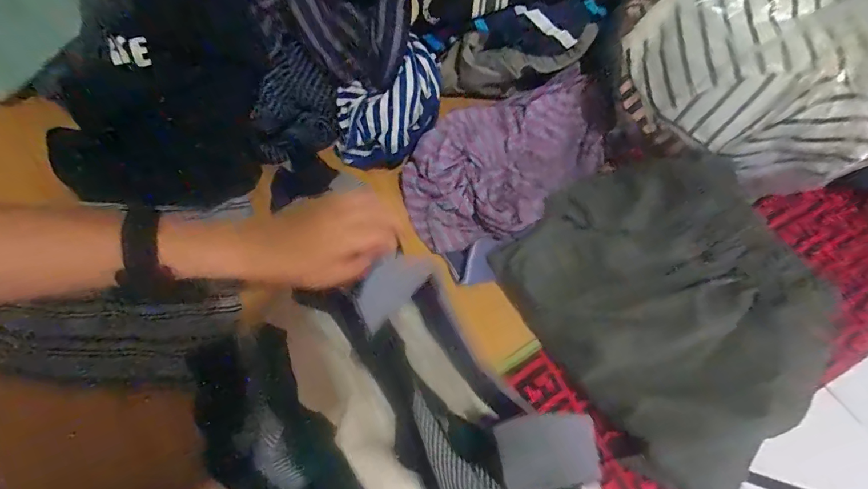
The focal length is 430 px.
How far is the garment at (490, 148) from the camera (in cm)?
53.7
